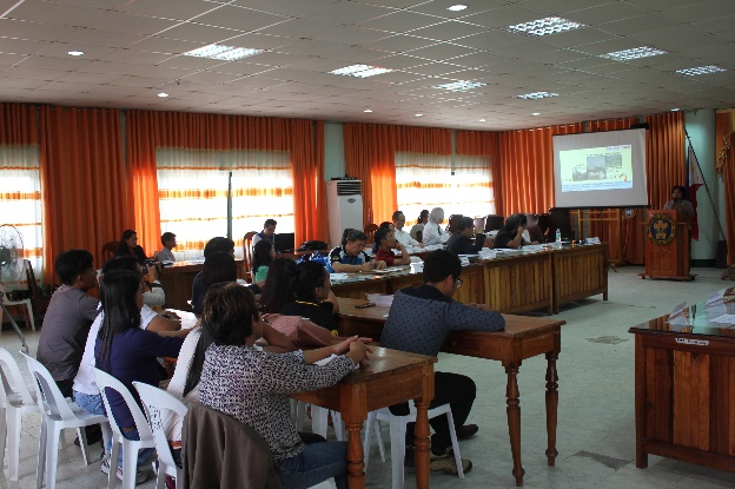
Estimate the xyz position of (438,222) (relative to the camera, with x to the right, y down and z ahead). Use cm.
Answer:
(115, -36, 1162)

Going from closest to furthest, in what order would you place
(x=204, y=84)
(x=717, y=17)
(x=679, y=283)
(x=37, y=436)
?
(x=37, y=436) < (x=717, y=17) < (x=204, y=84) < (x=679, y=283)

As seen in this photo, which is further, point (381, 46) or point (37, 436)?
point (381, 46)

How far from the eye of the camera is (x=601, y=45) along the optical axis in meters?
7.45

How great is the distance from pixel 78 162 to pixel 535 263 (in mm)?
6233

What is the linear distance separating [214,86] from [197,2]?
3556mm

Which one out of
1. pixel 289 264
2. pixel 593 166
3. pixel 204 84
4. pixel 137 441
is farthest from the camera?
pixel 593 166

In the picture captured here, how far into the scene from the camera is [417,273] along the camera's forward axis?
6711mm

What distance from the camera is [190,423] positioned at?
2568mm

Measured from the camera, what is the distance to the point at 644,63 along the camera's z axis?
8.58 metres

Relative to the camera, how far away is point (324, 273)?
3850mm

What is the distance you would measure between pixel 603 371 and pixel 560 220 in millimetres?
8633

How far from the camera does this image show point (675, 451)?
355cm

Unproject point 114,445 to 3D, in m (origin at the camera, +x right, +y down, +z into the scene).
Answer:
(-1.21, 0.96, 3.44)

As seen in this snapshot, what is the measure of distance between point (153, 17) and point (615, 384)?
14.8 feet

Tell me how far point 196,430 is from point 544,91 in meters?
8.98

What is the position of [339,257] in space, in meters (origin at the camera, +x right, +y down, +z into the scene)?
(-0.27, 0.13, 7.00)

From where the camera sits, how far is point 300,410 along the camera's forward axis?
4.32 metres

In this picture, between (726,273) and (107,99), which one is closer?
(107,99)

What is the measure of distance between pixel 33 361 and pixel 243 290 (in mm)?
1511

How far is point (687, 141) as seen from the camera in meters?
13.3

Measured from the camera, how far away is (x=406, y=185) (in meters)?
14.1

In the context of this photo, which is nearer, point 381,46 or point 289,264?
point 289,264
